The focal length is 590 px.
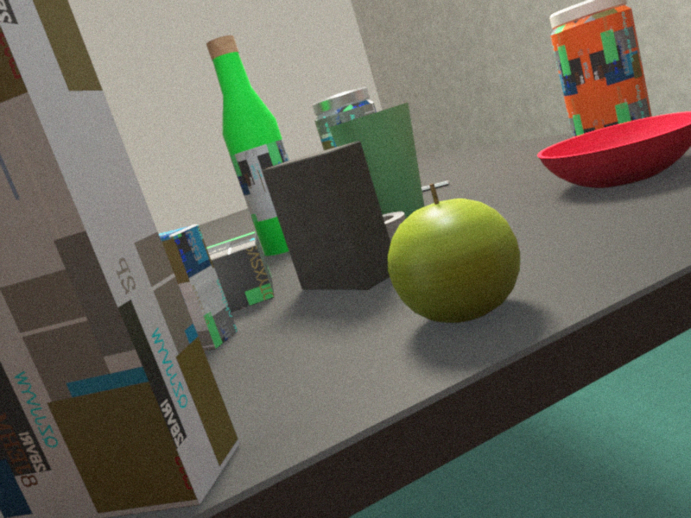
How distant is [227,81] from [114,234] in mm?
452

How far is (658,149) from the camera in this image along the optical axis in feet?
1.395

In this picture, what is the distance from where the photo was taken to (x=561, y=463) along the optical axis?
4.016 ft

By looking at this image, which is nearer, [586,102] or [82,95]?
[82,95]

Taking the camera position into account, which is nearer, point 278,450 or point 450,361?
point 278,450

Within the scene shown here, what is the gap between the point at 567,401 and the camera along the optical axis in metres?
1.434

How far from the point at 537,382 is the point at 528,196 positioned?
316 millimetres

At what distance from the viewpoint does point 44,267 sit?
0.192 meters

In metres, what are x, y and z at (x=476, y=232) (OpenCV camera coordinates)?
(0.059, -0.012, 0.266)

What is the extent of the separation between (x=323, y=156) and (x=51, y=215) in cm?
21.8

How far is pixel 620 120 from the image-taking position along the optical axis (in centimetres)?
61.0

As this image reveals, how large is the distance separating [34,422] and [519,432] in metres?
1.316

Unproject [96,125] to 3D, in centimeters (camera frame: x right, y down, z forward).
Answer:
(-8.6, -4.6, 20.2)

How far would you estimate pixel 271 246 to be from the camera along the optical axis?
63.9 cm

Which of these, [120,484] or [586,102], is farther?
[586,102]

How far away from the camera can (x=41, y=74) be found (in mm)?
182

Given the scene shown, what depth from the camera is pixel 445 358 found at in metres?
0.261
